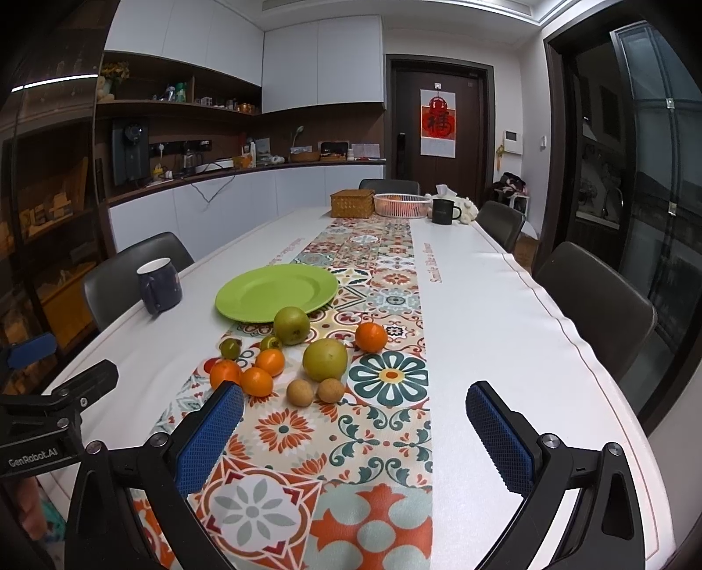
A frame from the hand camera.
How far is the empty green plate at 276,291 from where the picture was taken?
The empty green plate at 276,291 has a depth from the camera of 478mm.

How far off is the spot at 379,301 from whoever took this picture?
In this image, the depth of the spot at 379,301 is roughly 453mm.

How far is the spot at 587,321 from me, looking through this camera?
The range from the camera to the spot at 587,321 is 367mm.

